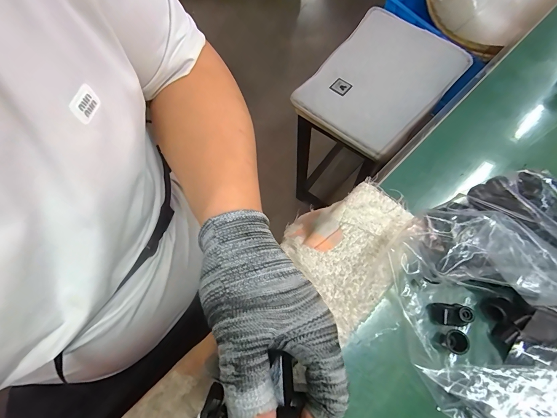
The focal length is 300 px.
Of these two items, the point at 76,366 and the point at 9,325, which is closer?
the point at 9,325

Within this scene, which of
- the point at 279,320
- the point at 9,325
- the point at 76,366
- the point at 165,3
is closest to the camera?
the point at 279,320

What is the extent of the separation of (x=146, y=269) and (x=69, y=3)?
22.2 cm

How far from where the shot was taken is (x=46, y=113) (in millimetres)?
174

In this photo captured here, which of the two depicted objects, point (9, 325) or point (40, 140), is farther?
point (9, 325)

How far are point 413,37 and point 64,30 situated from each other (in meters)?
0.737

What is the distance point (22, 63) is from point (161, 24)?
121 millimetres

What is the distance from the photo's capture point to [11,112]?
16.3cm

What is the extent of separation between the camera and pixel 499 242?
23.3 centimetres

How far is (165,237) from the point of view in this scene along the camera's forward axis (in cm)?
32.6

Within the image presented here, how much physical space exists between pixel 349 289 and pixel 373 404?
0.308 feet

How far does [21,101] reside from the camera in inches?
6.47

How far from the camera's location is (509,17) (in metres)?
0.933

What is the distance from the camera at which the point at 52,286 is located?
218 mm

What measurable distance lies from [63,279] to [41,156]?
9.4 cm

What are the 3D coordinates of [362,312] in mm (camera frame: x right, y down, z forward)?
(74, 90, 266)

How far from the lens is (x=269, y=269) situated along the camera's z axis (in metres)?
0.181

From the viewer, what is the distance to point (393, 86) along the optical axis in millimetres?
656

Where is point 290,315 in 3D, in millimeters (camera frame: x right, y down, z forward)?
(7, 61, 173)

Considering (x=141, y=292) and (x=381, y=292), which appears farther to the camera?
(x=141, y=292)

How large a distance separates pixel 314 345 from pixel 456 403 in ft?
0.481

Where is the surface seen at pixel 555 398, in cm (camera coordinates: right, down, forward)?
(19.1, 13.1, 20.9)

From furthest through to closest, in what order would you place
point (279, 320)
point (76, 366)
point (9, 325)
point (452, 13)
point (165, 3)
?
point (452, 13)
point (76, 366)
point (165, 3)
point (9, 325)
point (279, 320)
